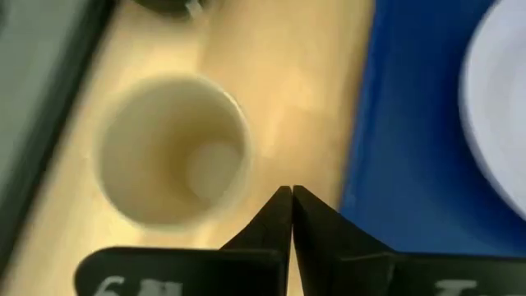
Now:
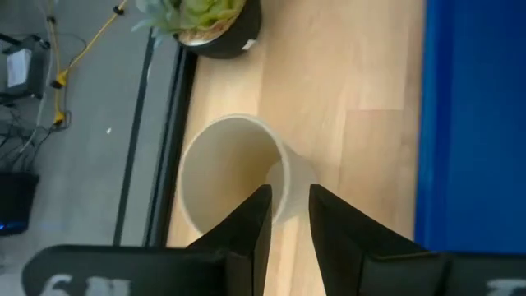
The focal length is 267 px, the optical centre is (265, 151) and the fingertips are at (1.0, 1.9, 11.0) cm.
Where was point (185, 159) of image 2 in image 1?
[106, 128]
